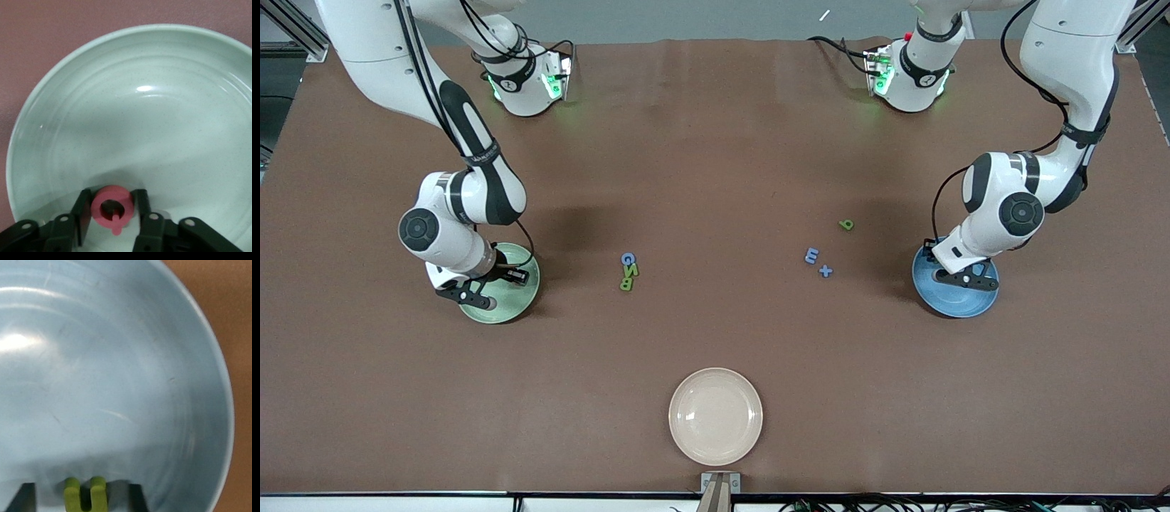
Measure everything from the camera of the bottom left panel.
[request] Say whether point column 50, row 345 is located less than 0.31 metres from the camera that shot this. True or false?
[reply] True.
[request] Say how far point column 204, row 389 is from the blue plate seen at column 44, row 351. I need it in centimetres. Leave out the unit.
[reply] 7.6
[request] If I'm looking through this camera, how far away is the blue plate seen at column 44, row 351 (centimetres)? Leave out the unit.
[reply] 13.9
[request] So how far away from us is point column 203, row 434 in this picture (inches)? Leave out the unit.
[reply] 5.3
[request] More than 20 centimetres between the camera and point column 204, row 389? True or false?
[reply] False.
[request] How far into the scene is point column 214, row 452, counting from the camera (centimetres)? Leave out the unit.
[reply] 13.2
